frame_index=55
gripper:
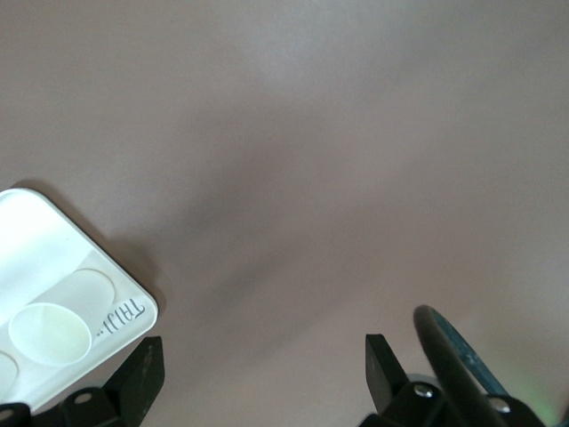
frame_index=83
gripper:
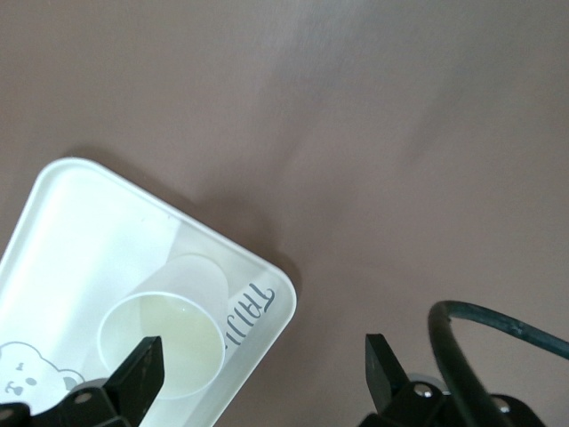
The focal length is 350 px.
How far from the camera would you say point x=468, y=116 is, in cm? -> 25.1 cm or so.
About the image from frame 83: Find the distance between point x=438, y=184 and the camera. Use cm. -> It's roughly 26.4 cm from the lens.
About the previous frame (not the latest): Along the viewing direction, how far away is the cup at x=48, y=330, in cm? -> About 36.4 cm.
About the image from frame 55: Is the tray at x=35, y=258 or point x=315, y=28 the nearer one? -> I'd say point x=315, y=28.
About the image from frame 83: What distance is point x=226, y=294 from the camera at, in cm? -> Somewhere near 26.3 cm.
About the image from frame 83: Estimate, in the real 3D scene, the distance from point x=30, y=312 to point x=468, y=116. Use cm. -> Estimated: 38.8 cm.
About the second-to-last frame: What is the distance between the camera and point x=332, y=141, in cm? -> That's 35.8 cm.
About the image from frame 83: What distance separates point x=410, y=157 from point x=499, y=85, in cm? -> Around 7.8 cm.
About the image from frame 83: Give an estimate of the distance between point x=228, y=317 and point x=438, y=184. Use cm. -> I get 20.2 cm.
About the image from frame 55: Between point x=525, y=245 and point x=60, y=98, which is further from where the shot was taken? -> I'd go with point x=525, y=245.
